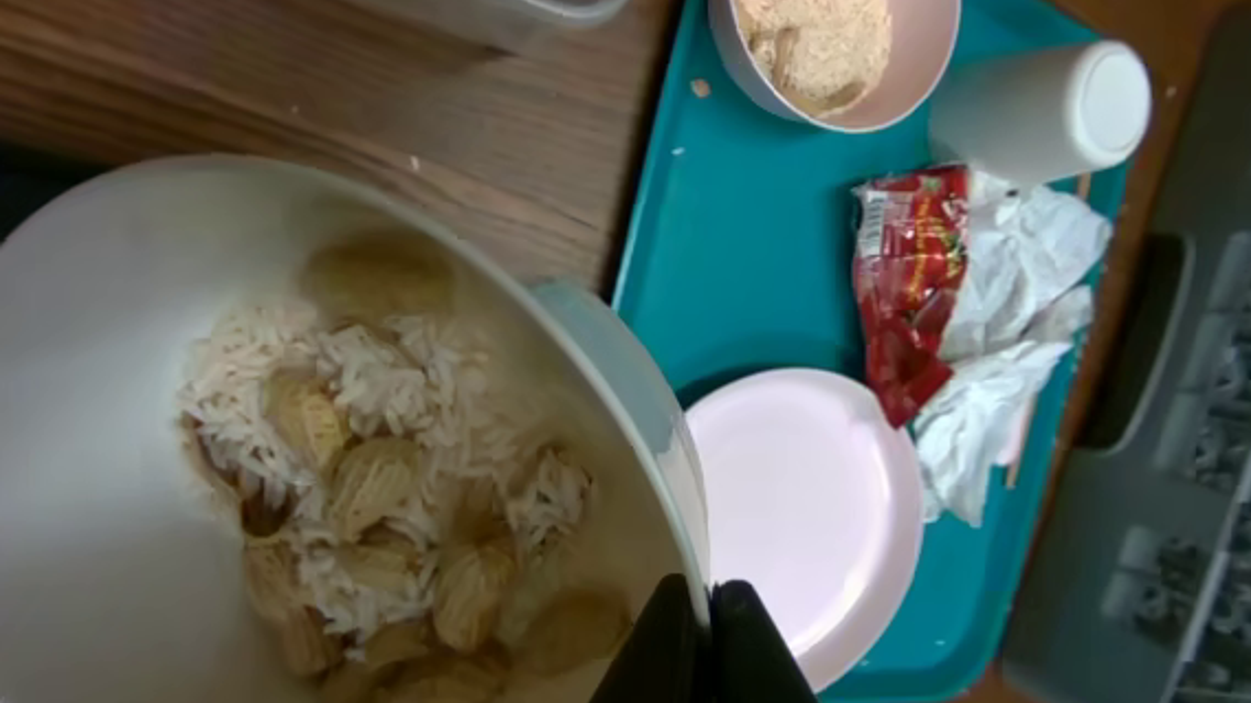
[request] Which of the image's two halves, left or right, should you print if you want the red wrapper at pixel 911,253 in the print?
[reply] Right.
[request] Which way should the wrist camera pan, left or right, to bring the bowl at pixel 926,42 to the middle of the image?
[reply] Right.
